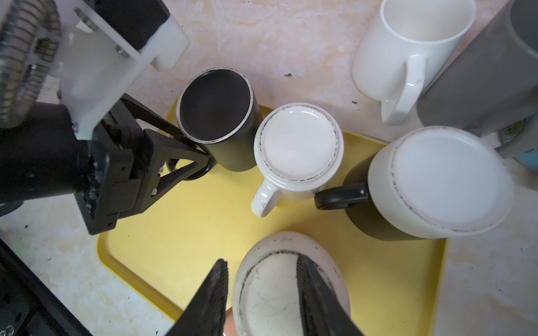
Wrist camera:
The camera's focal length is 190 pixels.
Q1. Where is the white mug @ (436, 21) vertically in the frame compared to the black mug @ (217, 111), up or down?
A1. Up

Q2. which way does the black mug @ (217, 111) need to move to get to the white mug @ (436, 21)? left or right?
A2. Right

